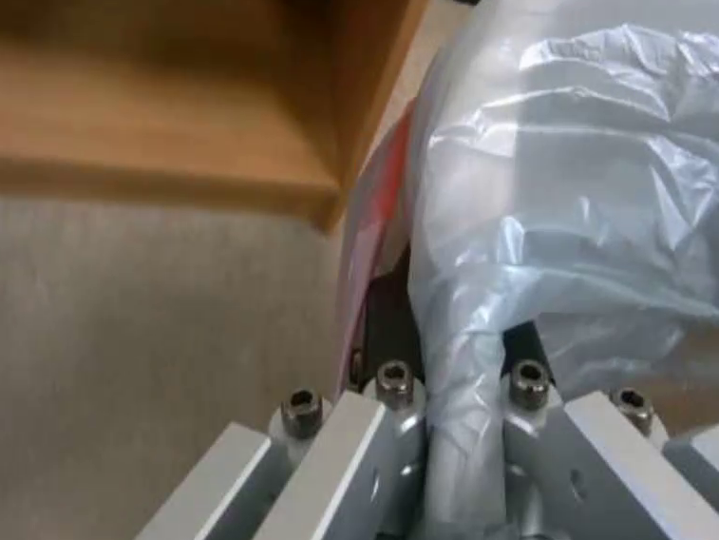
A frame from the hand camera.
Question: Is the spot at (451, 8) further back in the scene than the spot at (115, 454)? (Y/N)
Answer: Y.

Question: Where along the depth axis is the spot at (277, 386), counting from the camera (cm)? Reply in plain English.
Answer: Looks like 42.9 cm.

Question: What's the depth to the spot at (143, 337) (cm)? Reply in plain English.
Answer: 41.3 cm from the camera.

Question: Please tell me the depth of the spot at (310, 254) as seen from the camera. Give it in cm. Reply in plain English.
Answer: It's roughly 47.5 cm from the lens.

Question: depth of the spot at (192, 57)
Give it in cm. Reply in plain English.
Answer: About 43.3 cm.

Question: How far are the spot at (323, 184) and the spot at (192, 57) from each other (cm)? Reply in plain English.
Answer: 14.8 cm

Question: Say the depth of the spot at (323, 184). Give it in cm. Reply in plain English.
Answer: It's about 43.1 cm away.

